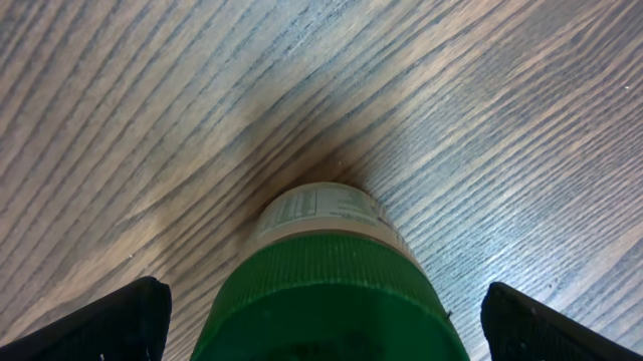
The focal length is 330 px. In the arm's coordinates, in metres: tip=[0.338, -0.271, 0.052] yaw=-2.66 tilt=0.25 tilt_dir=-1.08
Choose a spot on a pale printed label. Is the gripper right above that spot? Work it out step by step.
Pale printed label: at (319, 205)
Where the gripper would land: (320, 228)
Offset right in the image ≈ 0.000 m
Offset up in the image ≈ 0.021 m
Image right, in the arm's axes = (cos(yaw), sin(yaw)) = (cos(-2.66), sin(-2.66)) = (-0.886, -0.463)
Image up, in the arm's axes = (-sin(yaw), cos(yaw)) = (0.463, -0.886)
Move = offset right × image right + offset up × image up = 0.000 × (-0.886, -0.463) + 0.021 × (0.463, -0.886) = (0.010, -0.019) m
Goal = tip + move = (0.338, -0.271) + (0.010, -0.019) = (0.348, -0.290) m
Distance to move = √(0.010² + (-0.019)²) = 0.021 m
Lined up (within 0.02 m)? 0.021 ≥ 0.02, so no
